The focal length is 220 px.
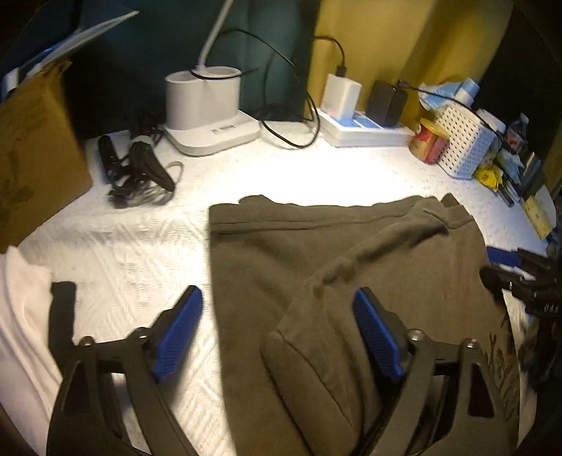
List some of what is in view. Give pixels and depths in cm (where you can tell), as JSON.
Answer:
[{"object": "power strip", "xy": [361, 126], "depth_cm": 24.7}, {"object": "olive-green garment", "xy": [316, 253], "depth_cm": 13.1}, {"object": "white garment", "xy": [20, 316]}, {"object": "cardboard box", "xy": [34, 158]}, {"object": "white textured table cover", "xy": [140, 246], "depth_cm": 12.4}]

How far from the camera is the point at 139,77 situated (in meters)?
0.16

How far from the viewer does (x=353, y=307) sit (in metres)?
0.11

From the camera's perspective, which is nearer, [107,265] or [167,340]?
[167,340]

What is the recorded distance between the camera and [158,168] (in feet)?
0.51

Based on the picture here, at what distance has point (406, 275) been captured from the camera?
0.413 feet

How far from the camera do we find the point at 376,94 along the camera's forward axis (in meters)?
0.25

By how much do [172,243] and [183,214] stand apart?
0.03 m

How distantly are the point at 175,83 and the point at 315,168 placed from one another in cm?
17.5

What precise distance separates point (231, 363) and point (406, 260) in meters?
0.13

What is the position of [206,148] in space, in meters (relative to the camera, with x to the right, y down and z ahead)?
(-0.073, -0.082, 0.194)

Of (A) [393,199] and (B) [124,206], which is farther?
(A) [393,199]

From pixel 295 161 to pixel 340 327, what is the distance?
0.549 feet

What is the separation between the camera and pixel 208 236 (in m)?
0.14

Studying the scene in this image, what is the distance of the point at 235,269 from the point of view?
0.379 ft

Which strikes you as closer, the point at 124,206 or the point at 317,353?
the point at 317,353

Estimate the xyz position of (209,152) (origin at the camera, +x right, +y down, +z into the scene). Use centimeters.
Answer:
(-7.0, -7.9, 19.8)

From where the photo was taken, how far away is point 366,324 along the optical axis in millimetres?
90
